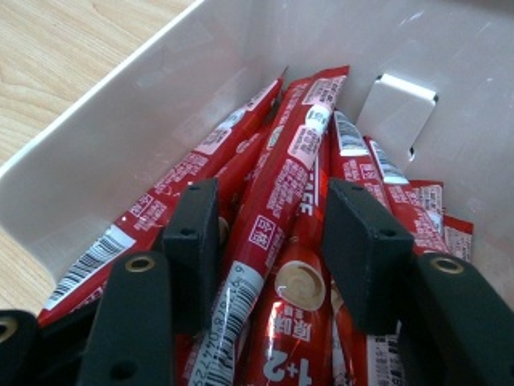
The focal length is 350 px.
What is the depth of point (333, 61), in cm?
14.8
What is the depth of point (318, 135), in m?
0.105
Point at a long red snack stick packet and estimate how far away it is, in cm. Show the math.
Location: (267, 211)
Opposite edges: (240, 214), (285, 231)
Size in pixels = √((285 − 240)² + (231 − 214)²) = 48 px
True size ≈ 1.2 cm
Depth = focal length × true size / size in pixels = 350 × 1.2 / 48 = 8.8 cm
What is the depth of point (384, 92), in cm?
14.4
